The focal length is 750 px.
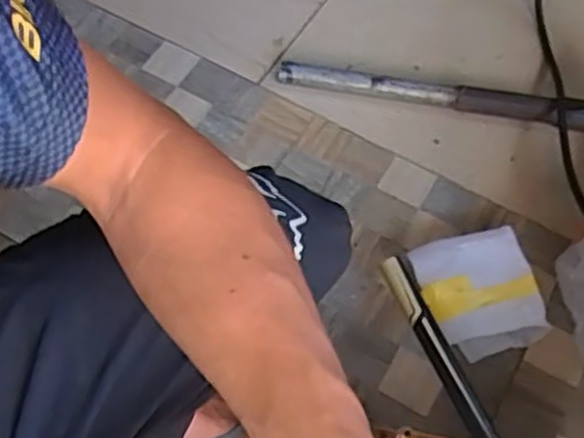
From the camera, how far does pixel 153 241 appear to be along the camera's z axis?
37.8cm

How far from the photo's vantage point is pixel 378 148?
1080 millimetres

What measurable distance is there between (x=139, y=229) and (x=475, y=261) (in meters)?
0.641

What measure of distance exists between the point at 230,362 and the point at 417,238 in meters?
0.681

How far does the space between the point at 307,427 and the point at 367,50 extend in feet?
3.124

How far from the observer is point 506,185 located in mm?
1109

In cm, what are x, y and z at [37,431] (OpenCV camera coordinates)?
(-15.8, 13.2, 45.3)

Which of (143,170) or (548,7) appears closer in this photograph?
(143,170)

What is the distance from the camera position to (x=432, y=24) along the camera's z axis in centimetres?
123.3

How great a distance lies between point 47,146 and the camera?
0.331 meters

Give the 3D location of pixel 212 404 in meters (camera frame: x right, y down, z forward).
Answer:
(-0.087, 0.203, 0.810)

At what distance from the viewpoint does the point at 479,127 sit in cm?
112.1

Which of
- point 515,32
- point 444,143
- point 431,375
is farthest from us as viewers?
point 515,32

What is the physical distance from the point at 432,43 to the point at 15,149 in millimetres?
989

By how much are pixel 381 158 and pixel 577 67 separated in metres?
0.420

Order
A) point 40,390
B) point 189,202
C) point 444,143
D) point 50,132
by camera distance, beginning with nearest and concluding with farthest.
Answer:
point 50,132 → point 189,202 → point 40,390 → point 444,143

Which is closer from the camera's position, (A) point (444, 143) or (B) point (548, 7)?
(A) point (444, 143)

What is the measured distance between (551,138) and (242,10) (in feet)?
1.654

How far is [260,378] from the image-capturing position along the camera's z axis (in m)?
0.344

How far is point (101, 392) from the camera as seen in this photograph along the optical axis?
1.468ft

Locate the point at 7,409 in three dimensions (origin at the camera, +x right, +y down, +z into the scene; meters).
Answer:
(-0.179, 0.120, 0.458)

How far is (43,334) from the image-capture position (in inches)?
17.80
